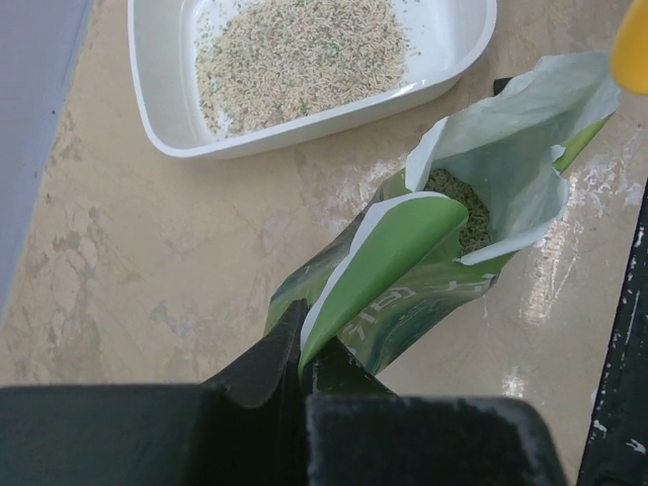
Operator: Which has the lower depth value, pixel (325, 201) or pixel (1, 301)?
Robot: pixel (325, 201)
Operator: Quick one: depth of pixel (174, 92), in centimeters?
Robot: 46.0
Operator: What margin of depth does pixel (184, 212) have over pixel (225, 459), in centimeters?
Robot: 43.2
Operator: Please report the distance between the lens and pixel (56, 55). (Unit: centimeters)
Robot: 55.1
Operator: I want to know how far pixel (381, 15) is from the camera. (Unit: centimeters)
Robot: 42.7
